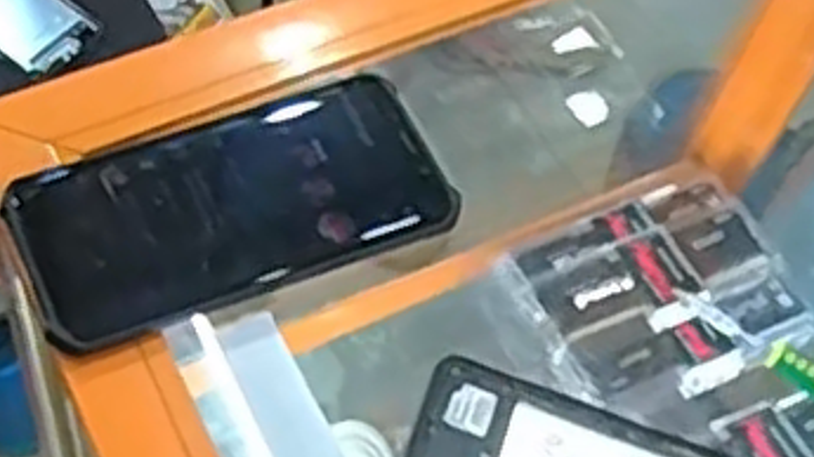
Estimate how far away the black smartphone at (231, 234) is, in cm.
46.5
